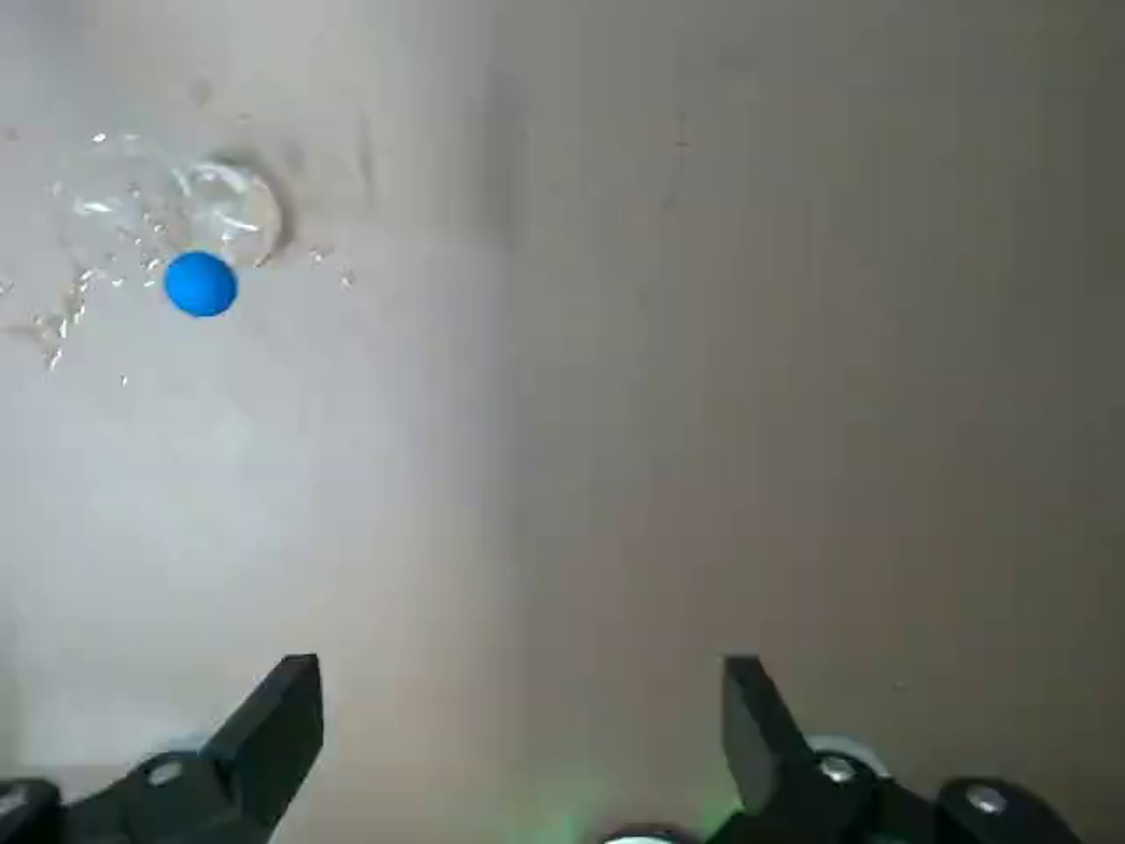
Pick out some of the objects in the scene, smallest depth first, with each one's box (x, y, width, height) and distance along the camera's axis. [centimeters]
1. blue ball: [163, 251, 74, 65]; 34.5 cm
2. clear plastic cup: [53, 135, 230, 150]; 53.7 cm

